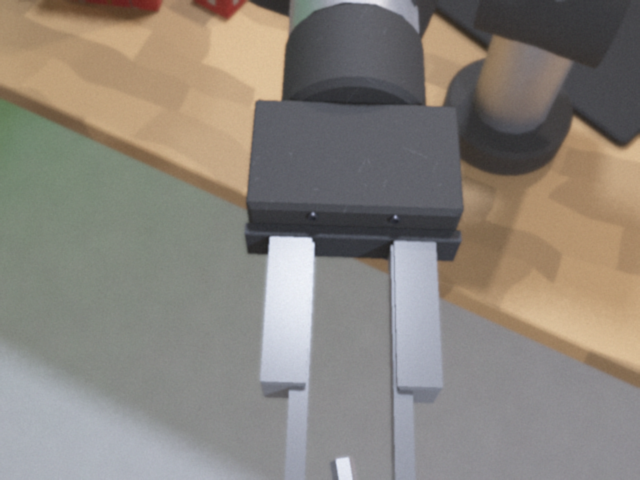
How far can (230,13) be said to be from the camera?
0.718 metres

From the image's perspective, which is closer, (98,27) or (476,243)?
(476,243)

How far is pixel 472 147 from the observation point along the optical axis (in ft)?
2.050

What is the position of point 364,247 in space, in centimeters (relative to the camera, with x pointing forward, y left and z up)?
(31.0, -1.9, -0.3)

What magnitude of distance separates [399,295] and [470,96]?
1.296 ft

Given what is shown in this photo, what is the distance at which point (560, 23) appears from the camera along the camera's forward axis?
49.4cm

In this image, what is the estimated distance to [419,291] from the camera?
29.1cm

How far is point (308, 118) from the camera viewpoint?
31.5 cm

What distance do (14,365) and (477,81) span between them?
914mm

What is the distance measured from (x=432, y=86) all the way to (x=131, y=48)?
0.293 m

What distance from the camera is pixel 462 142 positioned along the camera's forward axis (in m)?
0.631

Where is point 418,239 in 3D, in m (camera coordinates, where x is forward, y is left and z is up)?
(0.303, -0.041, 0.000)

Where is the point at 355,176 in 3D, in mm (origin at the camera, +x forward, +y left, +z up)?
(301, -15, 26)

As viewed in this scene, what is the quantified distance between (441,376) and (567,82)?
48.9cm

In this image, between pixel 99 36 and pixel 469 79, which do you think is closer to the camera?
pixel 469 79

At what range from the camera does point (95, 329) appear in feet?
4.022

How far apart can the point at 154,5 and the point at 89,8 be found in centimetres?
6.7

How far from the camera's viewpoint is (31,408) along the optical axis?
1.163 m

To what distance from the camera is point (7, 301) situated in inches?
49.02

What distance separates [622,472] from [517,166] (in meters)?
0.733

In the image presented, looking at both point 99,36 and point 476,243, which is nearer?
point 476,243

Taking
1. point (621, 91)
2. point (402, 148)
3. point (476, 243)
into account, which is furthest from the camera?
point (621, 91)

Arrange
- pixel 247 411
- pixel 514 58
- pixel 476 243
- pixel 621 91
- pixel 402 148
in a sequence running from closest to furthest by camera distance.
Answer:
pixel 402 148 → pixel 514 58 → pixel 476 243 → pixel 621 91 → pixel 247 411
